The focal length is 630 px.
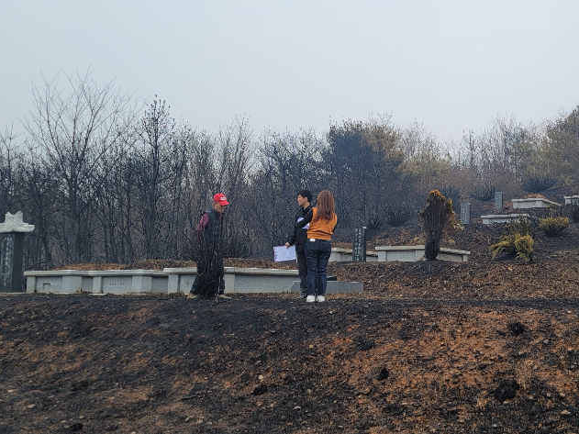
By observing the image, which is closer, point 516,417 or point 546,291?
point 516,417

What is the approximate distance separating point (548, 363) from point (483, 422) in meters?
0.90

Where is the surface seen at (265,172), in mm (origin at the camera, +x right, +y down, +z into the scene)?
(-1152, -2131, 30266)

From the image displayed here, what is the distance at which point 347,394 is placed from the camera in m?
5.14

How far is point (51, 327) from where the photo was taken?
901 centimetres

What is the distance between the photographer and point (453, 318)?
6065 millimetres

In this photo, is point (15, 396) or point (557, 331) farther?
point (15, 396)

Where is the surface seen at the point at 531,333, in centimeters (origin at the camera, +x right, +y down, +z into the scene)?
(208, 100, 532)

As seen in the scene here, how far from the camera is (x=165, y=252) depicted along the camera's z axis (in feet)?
69.6

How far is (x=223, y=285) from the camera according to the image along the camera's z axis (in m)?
9.92

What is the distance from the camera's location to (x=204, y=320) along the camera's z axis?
25.6ft

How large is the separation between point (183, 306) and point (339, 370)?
3.73 metres

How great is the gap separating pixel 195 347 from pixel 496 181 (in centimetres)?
3579

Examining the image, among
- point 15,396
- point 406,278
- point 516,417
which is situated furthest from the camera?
point 406,278

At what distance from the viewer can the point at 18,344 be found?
8667 mm

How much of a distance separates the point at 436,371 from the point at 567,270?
7628 millimetres

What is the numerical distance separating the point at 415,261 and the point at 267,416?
9.44 m

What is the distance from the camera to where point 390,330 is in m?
6.07

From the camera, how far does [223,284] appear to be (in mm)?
9915

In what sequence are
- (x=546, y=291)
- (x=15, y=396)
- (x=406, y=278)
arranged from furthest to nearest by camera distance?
(x=406, y=278), (x=546, y=291), (x=15, y=396)

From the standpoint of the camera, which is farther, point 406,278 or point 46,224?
point 46,224

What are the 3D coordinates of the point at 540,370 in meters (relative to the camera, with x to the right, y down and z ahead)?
(1.89, 1.15, 4.66)

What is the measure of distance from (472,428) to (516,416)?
32cm
